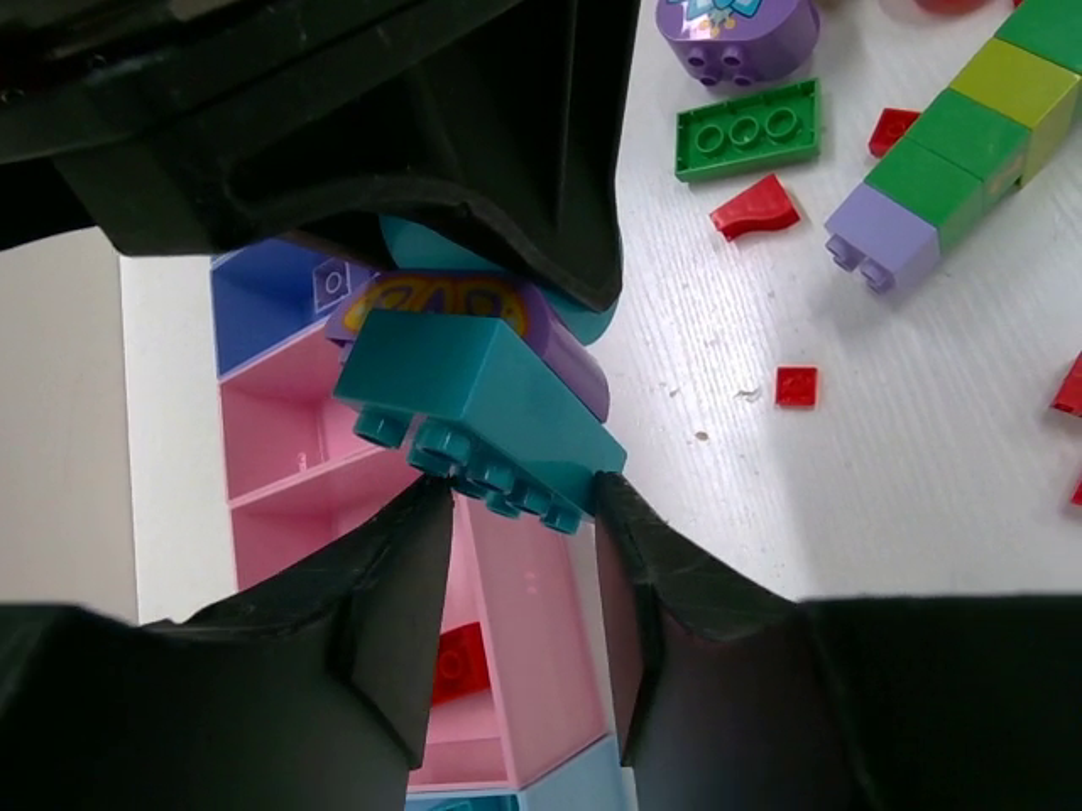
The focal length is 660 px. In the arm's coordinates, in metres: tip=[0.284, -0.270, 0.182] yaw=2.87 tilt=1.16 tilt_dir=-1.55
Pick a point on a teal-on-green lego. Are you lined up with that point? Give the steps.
Teal-on-green lego: pixel (501, 426)
Going straight down, the gripper lands at: (748, 508)
Offset right in the picture ≈ 0.020 m, after correcting for the viewing angle (in raw pixels, the point is left of the landing spot)
Offset up in the picture ≈ 0.008 m
Picture right, in the arm's axes = (cos(yaw), sin(yaw)) = (cos(2.87), sin(2.87)) = (-0.963, 0.268)
Picture up, in the arm's axes = (-sin(yaw), cos(yaw)) = (-0.268, -0.963)
Move = offset right × picture right + offset up × picture up = 0.020 × (-0.963, 0.268) + 0.008 × (-0.268, -0.963) = (-0.021, -0.002) m
New position = tip + move = (0.284, -0.270) + (-0.021, -0.002) = (0.263, -0.272) m
Length of the move = √((-0.021)² + (-0.002)²) = 0.021 m
Lined up (within 0.02 m)? 0.021 ≥ 0.02, so no
